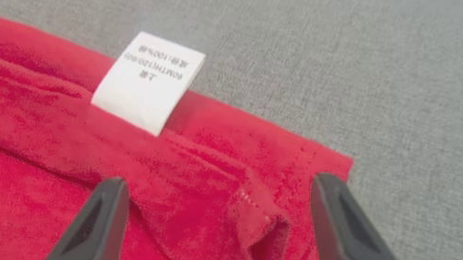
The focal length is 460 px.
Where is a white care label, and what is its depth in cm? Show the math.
Position in the image: (156, 68)
Edges: (123, 119), (170, 42)
Span in pixels = √((170 − 123)² + (119 − 42)²) = 90 px
Real span ≈ 3.1 cm
Distance from the camera = focal length × real span ÷ span in pixels = 460 × 3.1 ÷ 90 = 15.8 cm
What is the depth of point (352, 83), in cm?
20.0
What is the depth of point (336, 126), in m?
0.184
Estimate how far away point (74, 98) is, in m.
0.153
